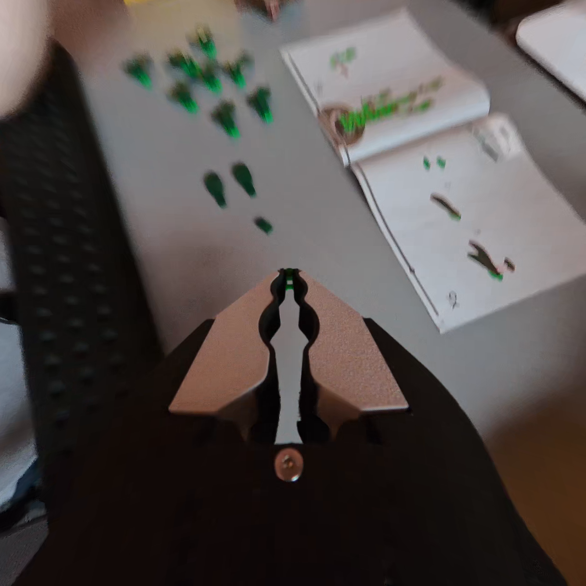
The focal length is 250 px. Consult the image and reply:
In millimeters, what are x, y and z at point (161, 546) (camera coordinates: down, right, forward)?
(41, -21, 40)

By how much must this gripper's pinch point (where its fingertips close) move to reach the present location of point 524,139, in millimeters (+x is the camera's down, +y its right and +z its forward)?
(-149, 246, 107)

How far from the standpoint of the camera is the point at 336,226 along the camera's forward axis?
0.241 metres

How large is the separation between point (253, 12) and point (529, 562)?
53.6 centimetres

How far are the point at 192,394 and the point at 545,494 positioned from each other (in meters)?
0.260

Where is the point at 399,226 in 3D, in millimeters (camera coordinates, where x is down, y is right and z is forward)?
(-65, 103, 237)

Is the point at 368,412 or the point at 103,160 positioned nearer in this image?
the point at 368,412

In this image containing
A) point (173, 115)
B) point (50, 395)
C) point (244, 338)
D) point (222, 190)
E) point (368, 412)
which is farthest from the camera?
point (173, 115)

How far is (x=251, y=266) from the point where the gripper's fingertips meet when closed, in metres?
0.089

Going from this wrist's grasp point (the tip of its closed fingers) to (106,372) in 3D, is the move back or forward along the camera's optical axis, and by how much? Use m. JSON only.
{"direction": "forward", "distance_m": 0.036}

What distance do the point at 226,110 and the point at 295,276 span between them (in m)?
0.259

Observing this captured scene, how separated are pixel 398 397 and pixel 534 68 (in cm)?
44.9

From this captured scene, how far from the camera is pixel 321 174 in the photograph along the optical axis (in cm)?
25.9

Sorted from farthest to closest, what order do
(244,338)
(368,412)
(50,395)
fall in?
1. (50,395)
2. (244,338)
3. (368,412)

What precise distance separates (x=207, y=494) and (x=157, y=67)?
45.3 cm

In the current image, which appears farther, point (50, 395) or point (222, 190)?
point (222, 190)

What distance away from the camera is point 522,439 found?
185mm

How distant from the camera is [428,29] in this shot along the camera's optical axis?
31.5cm

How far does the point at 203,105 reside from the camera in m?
0.294

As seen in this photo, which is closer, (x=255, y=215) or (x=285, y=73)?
(x=255, y=215)

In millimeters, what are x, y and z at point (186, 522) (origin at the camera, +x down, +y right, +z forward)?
(40, -19, 43)

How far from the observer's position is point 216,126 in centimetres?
28.4

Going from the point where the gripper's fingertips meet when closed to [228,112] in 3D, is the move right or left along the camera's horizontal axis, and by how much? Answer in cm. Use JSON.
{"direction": "left", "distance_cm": 7.1}

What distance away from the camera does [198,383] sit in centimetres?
7.1

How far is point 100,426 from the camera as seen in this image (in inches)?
7.02

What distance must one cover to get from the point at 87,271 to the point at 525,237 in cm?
39.7

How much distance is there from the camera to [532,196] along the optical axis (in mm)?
240
